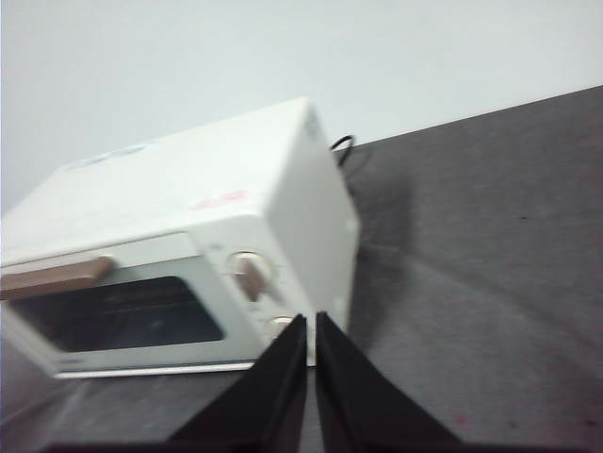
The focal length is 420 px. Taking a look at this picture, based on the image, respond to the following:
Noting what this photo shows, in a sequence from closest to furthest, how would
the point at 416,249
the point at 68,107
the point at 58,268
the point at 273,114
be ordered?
1. the point at 58,268
2. the point at 273,114
3. the point at 416,249
4. the point at 68,107

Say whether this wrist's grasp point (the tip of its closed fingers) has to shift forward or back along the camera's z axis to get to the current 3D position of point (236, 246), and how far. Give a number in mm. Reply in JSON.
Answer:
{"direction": "forward", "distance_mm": 188}

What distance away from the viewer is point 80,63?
76.2cm

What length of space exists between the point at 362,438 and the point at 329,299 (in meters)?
0.315

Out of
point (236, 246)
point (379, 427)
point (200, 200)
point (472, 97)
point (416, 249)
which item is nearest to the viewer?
point (379, 427)

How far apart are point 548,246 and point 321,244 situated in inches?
9.54

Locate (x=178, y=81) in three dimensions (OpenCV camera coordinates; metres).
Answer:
(-0.231, -0.254, 0.756)

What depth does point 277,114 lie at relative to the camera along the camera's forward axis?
0.427 m

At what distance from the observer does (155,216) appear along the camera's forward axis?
0.338 m

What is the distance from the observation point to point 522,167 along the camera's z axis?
561 mm

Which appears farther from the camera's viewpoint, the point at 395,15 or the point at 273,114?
the point at 395,15

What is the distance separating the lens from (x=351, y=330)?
1.451 ft

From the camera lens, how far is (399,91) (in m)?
0.706

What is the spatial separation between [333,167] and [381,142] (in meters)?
0.327

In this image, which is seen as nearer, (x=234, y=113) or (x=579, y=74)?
(x=579, y=74)

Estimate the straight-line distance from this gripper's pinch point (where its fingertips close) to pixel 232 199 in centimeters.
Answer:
20.6

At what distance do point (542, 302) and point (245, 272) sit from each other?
10.88 inches

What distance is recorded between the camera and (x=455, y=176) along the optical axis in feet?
1.953

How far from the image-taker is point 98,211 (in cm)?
38.8

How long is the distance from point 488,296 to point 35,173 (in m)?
0.960

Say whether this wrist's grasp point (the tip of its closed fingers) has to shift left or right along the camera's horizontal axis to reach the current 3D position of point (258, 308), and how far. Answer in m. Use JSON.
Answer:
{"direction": "left", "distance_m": 0.043}

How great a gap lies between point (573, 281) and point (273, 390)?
40.6cm

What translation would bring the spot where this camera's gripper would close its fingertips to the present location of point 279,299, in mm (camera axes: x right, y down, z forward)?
(-25, 30, 216)

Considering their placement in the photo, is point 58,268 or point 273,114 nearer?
point 58,268

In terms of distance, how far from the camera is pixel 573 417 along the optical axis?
12.14 inches

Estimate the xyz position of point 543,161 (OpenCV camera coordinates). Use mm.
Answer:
(304, -82, 555)

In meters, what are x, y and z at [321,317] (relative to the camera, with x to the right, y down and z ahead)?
(0.003, 0.025, 0.117)
